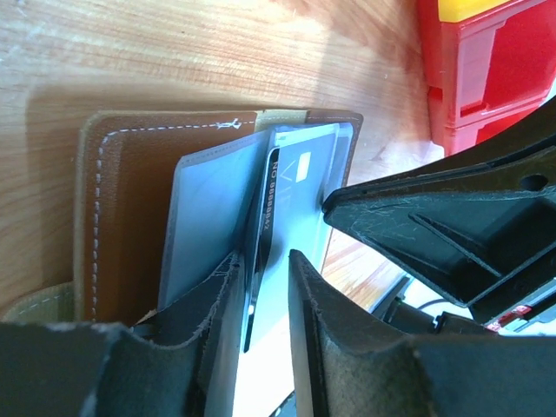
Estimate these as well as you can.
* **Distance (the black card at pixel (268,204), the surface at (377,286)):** 35 cm
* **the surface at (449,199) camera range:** 15 cm
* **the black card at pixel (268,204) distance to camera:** 13 cm
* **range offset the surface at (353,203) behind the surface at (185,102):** 6 cm
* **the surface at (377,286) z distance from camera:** 45 cm
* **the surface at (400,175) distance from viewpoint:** 17 cm
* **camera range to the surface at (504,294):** 17 cm
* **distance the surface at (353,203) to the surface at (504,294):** 8 cm
